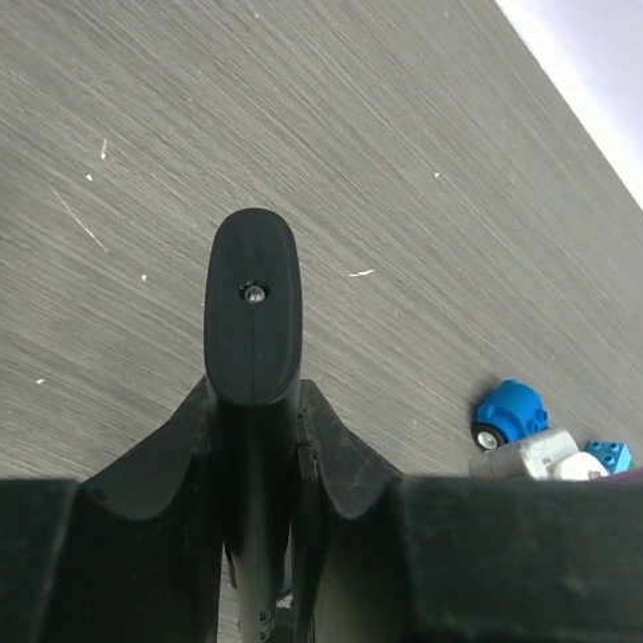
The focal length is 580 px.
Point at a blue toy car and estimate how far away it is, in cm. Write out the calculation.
Position in the image: (512, 415)
Edge pixels: (474, 424), (542, 399)
Size in the image = sqrt((542 - 474)^2 + (424 - 399)^2) = 72 px
Real size: about 5.8 cm
Depth = focal length * real size / size in the image = 580 * 5.8 / 72 = 46.7 cm
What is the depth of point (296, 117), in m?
0.372
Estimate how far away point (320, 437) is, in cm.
10.3
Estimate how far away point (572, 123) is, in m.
0.611
